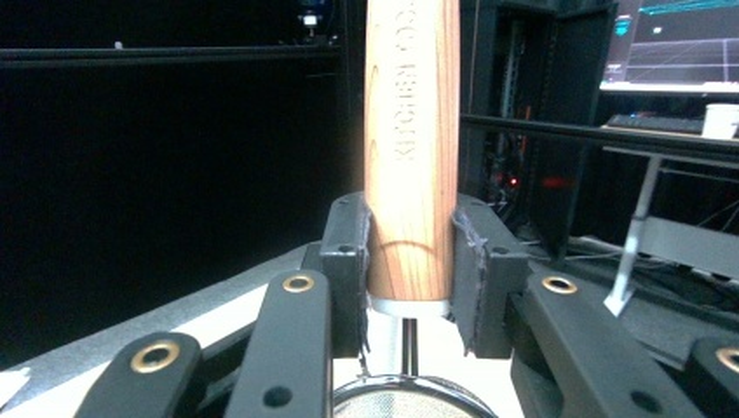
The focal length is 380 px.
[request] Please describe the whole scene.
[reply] A black gripper holds a utensil by its wooden handle, with a round metal mesh part at the lower end above a white surface. The background is mostly dark, with black panels and cables. On the right, a screen, a keyboard and a white cup can be seen.
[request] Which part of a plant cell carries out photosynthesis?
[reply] The chloroplast
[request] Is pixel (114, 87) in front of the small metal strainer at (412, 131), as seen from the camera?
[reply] No.
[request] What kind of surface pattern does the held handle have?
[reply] Wood grain with engraved lettering
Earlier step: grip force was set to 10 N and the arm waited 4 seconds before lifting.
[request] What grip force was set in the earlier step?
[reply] The grip force was set to 10 N.
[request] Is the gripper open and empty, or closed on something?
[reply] The gripper is closed on a handle.
